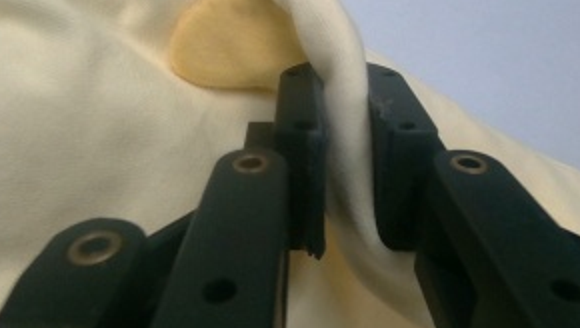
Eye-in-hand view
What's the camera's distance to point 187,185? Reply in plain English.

Roughly 129 mm from the viewpoint.

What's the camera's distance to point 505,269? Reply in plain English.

It's roughly 57 mm from the lens.

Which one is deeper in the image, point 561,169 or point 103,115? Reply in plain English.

point 561,169

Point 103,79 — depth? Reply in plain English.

That's 126 mm.

